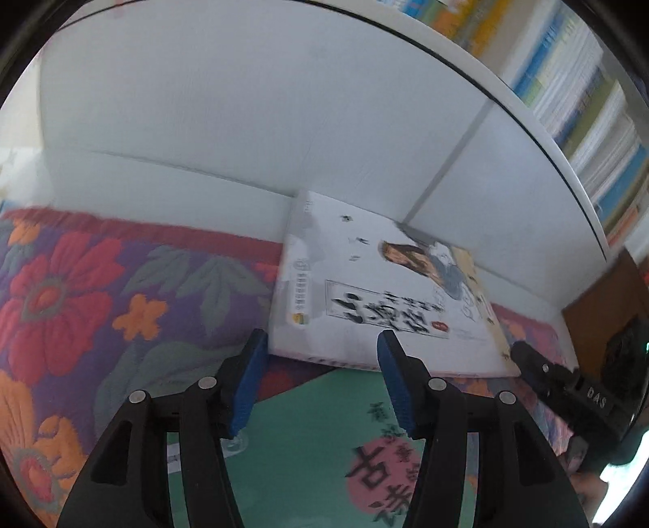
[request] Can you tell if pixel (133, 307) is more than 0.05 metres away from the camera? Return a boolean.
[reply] true
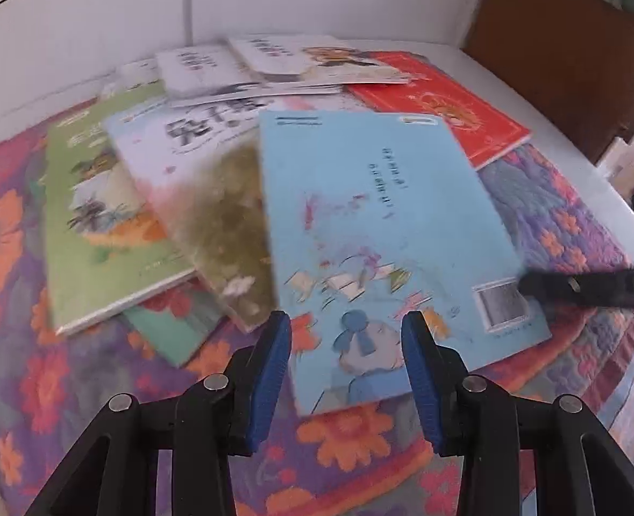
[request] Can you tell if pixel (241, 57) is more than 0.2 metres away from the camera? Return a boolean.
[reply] true
